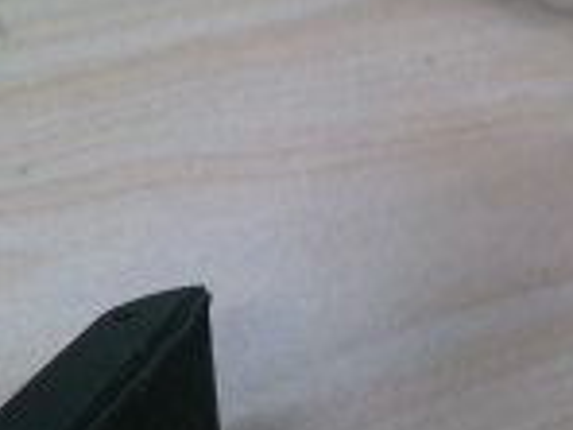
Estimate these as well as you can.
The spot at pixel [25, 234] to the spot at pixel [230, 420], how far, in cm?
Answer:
4.1 cm
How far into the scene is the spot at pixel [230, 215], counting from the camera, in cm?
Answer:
12.6 cm
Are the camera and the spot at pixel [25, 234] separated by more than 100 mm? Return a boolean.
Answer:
true
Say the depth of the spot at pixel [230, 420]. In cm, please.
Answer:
10.9 cm
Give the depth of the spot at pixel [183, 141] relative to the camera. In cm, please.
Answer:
13.3 cm
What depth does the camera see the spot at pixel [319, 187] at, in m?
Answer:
0.127 m
